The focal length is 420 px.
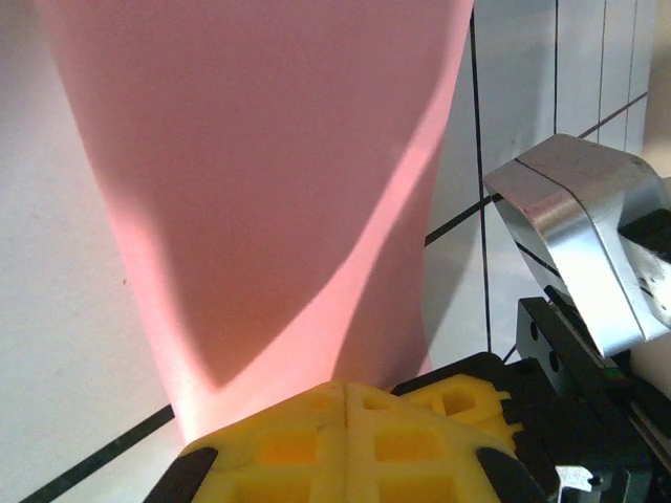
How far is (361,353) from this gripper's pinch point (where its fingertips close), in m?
0.048

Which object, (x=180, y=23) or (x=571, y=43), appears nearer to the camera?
(x=180, y=23)

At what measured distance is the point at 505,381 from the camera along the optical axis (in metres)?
0.125

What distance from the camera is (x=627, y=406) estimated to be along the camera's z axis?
0.364ft

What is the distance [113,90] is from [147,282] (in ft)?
0.123

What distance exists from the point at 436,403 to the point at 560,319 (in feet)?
0.174

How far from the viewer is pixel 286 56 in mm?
103

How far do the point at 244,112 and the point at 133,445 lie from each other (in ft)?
0.256

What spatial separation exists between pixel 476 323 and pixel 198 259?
0.153 metres

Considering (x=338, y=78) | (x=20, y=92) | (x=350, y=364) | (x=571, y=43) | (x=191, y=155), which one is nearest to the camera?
(x=20, y=92)

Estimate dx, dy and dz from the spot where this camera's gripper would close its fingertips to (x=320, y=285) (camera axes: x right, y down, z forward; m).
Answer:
(-0.005, -0.025, 0.029)

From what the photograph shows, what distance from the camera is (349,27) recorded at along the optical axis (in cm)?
11.7

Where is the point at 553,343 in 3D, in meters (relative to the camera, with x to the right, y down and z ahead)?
(0.070, 0.028, 0.131)

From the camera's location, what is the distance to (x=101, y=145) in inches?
3.00

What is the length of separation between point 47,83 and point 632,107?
0.481 meters

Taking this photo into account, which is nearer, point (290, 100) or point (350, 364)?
point (290, 100)

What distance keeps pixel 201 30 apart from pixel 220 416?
89mm

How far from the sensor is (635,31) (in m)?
0.361

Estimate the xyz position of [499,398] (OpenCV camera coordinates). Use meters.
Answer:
(0.048, 0.042, 0.119)

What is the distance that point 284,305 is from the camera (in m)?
0.113

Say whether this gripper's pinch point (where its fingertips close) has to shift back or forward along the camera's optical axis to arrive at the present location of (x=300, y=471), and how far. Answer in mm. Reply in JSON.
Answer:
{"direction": "back", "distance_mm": 35}

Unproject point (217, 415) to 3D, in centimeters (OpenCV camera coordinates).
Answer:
(-2.9, 4.0, 10.3)

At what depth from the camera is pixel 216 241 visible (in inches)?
3.78

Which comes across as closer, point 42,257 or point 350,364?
point 42,257

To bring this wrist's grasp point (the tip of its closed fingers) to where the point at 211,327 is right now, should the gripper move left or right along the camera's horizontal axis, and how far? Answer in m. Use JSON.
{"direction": "left", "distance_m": 0.030}

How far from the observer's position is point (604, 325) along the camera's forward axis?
8.7 centimetres

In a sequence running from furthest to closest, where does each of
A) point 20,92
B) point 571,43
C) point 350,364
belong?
point 571,43
point 350,364
point 20,92
